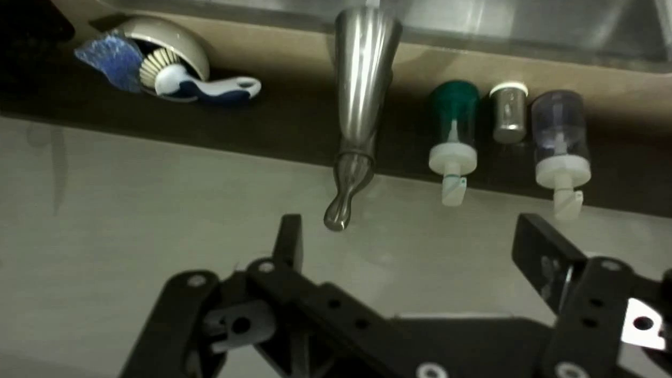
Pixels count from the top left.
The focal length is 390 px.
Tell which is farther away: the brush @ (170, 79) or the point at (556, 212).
The brush @ (170, 79).
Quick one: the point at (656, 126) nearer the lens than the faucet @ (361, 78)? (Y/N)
N.
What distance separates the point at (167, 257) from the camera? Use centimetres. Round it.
55 cm.
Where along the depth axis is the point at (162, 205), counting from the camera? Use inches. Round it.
23 in.
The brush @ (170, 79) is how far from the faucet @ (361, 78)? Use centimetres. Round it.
27 cm.
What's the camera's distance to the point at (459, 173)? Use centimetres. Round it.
48 cm.
